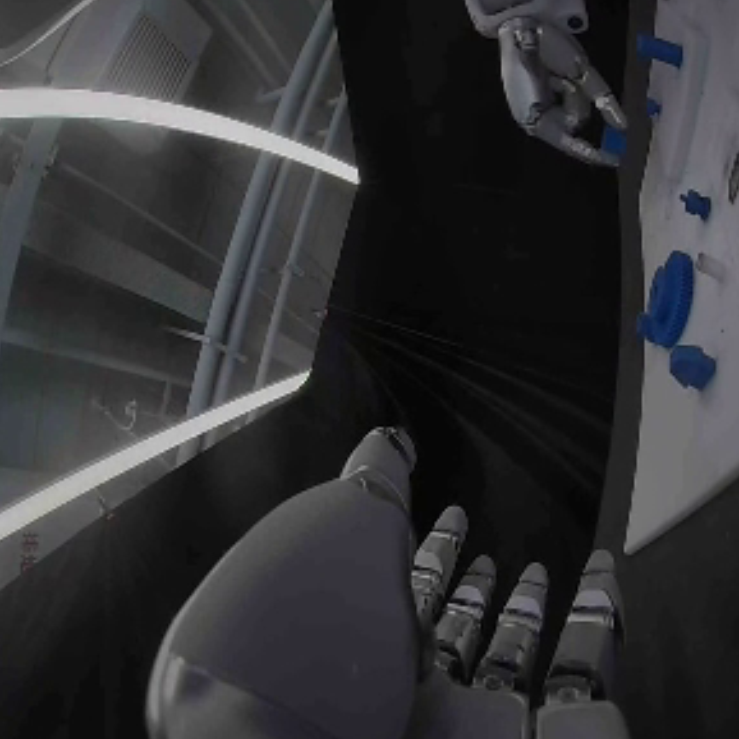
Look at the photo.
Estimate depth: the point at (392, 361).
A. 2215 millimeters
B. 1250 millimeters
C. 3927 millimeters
B.

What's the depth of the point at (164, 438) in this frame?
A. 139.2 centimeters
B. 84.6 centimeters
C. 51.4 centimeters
A.

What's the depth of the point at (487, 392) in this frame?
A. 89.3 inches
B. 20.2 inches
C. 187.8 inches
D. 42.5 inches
D.

